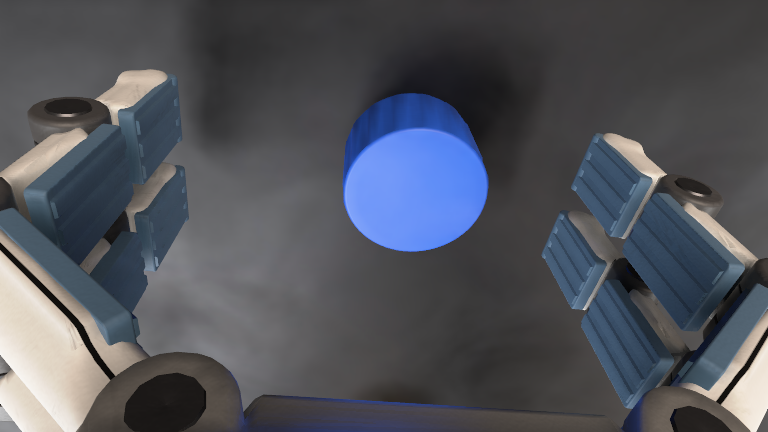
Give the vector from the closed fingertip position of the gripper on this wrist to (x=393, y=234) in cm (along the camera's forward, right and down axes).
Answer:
(0.3, 0.3, 1.8)

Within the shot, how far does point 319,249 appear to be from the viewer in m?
0.189

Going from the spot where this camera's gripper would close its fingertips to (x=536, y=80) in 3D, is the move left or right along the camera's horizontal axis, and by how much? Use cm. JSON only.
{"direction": "right", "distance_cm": 4.9}

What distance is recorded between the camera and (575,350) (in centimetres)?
23.0

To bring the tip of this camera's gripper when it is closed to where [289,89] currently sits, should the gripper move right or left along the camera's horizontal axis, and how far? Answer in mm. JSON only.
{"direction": "left", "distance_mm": 30}

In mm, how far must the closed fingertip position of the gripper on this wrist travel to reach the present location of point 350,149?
14

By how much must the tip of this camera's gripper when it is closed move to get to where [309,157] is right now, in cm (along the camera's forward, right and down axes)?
(1.8, -2.6, -0.8)

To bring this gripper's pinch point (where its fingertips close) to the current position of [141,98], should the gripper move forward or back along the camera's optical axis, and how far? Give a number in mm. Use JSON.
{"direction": "back", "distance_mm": 36}

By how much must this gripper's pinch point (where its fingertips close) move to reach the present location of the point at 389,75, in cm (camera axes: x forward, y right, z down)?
(0.2, 0.2, -3.2)

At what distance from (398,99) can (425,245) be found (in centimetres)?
4.7

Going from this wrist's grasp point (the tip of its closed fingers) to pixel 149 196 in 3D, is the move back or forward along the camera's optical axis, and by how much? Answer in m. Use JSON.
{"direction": "back", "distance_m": 0.022}

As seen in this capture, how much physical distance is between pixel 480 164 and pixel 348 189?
40mm

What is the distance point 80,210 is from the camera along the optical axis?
0.087 metres

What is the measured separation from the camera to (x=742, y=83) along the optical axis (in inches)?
6.17

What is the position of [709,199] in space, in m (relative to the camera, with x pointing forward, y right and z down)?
(0.114, 0.078, -0.004)

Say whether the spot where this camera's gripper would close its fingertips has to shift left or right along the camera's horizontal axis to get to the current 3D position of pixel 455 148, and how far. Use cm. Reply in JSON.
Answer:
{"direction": "right", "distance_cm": 2.0}

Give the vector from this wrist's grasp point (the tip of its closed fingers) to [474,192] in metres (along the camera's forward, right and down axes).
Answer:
(-0.005, 0.027, 0.005)

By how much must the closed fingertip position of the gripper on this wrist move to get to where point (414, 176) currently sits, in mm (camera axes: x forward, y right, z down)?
(-9, 9, 1)

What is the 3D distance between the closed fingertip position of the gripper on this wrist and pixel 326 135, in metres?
0.028

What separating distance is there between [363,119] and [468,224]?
0.157 feet
